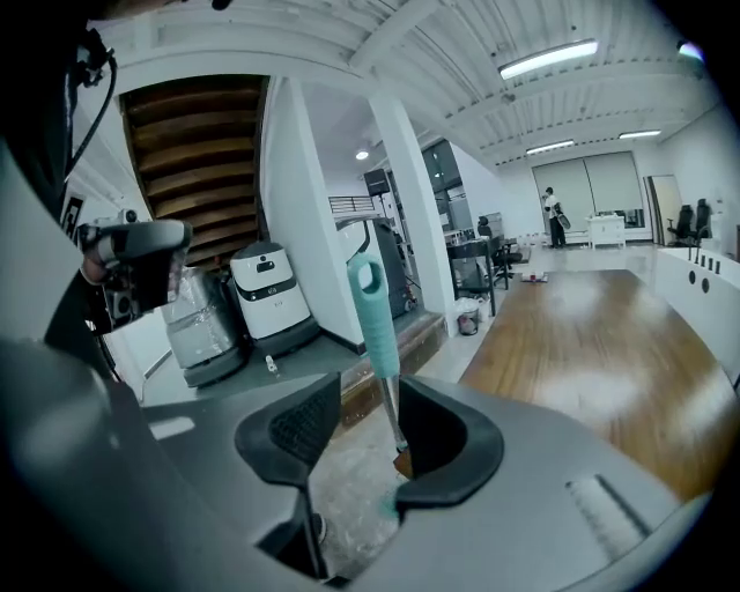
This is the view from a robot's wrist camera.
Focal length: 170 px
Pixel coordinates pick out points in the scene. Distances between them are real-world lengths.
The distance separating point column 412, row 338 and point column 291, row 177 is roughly 161 centimeters.
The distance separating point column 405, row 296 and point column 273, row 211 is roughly 188 centimeters.
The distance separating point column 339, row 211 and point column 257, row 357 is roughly 670 centimeters.
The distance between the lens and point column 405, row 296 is 177 centimeters.
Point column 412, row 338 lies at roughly 132 centimeters from the camera.
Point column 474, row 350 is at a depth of 135 centimeters.
